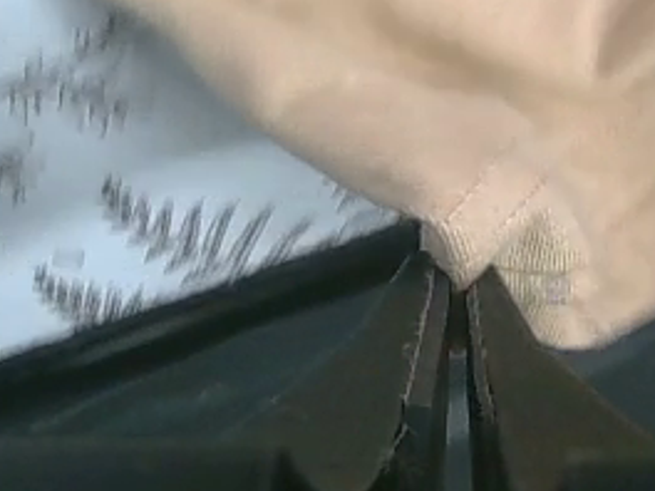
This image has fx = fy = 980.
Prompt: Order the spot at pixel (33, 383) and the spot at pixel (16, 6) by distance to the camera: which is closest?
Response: The spot at pixel (16, 6).

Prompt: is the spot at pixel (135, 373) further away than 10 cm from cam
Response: Yes.

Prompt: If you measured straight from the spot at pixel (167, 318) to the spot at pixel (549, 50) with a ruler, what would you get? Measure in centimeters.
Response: Approx. 9.1 cm.

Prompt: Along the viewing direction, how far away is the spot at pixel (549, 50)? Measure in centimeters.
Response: Approx. 18.4 cm.

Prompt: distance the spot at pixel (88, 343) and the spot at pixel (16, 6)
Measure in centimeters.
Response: Approx. 6.8 cm.

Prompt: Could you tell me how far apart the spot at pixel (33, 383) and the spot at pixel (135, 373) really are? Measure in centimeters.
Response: Approx. 1.9 cm.

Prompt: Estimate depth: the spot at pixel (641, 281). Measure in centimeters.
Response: Approx. 19.6 cm.

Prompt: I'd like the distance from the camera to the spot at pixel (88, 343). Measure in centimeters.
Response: Approx. 19.3 cm.

